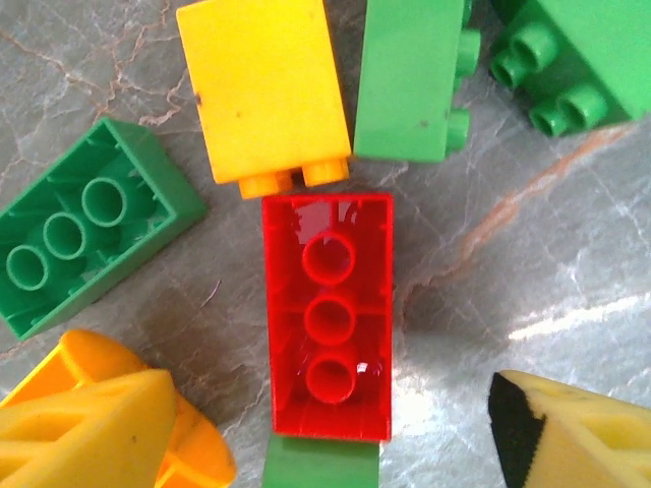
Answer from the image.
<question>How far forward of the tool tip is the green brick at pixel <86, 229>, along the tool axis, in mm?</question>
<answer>29</answer>
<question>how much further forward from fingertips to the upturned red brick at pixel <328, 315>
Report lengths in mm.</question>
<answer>17</answer>
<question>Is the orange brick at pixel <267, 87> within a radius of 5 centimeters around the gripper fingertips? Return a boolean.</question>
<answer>false</answer>
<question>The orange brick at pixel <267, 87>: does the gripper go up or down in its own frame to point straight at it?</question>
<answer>up</answer>
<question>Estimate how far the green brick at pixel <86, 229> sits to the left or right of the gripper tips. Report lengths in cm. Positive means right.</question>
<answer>-6.5</answer>
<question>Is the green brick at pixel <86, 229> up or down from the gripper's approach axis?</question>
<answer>up</answer>
